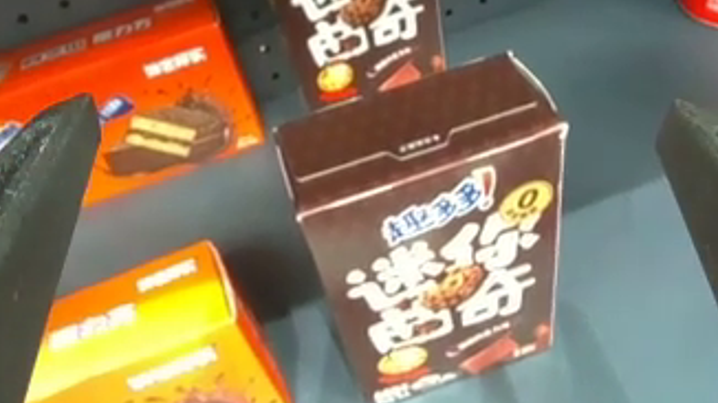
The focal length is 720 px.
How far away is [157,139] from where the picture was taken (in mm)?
432

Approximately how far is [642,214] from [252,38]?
0.822 ft

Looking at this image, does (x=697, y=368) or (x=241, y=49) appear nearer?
(x=697, y=368)

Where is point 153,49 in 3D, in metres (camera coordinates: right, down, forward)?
(-0.111, -0.082, 0.382)

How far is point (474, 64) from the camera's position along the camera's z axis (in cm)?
25.4

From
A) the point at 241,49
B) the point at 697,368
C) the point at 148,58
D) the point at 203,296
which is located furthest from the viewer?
the point at 241,49

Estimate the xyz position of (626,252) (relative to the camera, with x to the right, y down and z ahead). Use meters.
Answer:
(0.133, 0.025, 0.371)

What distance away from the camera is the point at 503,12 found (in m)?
0.497

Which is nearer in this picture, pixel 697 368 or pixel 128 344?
pixel 128 344

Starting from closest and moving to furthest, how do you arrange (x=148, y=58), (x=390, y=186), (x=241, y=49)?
(x=390, y=186), (x=148, y=58), (x=241, y=49)

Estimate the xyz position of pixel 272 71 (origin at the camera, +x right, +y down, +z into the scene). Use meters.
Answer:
(-0.058, -0.086, 0.476)

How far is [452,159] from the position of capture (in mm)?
227

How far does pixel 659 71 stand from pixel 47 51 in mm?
358

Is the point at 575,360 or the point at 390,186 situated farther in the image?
the point at 575,360

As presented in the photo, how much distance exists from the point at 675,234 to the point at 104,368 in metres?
0.278

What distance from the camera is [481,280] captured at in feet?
0.926

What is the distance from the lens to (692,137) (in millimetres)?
111

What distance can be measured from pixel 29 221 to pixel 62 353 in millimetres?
191

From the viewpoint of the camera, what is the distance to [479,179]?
0.236 metres

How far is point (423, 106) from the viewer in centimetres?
24.4

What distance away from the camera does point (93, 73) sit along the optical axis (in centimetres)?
38.2

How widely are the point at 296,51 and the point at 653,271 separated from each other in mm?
220

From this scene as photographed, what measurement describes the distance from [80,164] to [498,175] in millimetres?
156
